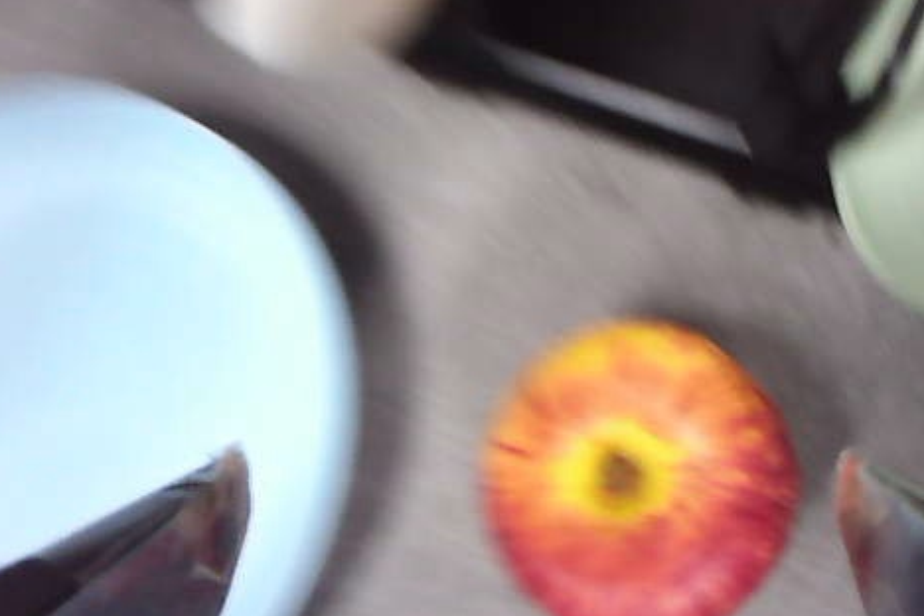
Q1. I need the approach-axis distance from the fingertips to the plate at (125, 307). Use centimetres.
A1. 14.0 cm

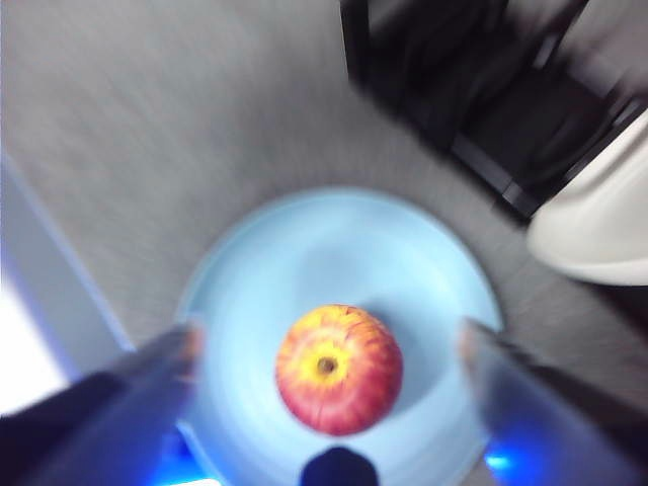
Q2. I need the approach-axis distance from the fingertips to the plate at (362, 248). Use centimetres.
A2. 17.8 cm

